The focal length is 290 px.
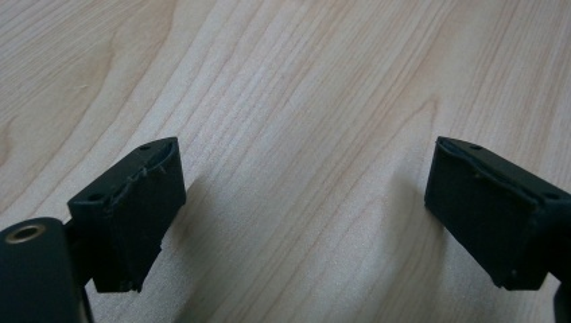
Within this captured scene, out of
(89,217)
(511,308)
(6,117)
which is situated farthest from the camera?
(6,117)

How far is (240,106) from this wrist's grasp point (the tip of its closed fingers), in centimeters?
3.6

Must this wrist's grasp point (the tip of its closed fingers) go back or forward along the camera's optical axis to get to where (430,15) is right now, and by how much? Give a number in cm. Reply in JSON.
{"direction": "forward", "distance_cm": 2.4}

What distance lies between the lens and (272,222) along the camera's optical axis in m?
0.096

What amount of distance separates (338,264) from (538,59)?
12.4 centimetres

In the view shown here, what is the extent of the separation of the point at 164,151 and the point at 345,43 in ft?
0.297

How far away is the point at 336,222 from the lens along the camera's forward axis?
0.096 meters

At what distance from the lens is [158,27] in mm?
132

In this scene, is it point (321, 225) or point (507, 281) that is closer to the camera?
point (507, 281)

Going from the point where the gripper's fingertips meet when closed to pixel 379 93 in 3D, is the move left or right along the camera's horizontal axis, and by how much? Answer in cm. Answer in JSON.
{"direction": "right", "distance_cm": 2.8}

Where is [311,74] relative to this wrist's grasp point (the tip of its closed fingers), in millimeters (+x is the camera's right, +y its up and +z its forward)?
(1, 38, 10)

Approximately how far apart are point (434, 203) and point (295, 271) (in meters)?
0.049

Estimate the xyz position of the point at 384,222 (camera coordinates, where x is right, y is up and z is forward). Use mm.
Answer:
(33, -20, 97)

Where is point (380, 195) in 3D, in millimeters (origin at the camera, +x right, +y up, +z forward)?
(32, -12, 100)

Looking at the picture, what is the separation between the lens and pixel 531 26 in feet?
0.437

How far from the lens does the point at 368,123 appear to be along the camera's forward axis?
0.367 ft

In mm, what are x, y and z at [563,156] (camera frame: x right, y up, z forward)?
(102, 2, 106)

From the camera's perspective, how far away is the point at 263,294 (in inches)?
3.46

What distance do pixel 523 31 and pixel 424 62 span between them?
2.05 inches

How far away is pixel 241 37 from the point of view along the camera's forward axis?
0.129 m

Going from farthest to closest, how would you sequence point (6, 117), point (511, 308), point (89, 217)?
point (6, 117) > point (511, 308) > point (89, 217)

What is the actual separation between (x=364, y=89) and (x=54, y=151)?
120 millimetres

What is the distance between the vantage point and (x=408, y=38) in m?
0.130

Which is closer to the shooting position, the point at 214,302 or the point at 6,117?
the point at 214,302

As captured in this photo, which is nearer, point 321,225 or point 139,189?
point 139,189

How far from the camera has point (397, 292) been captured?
0.289 ft
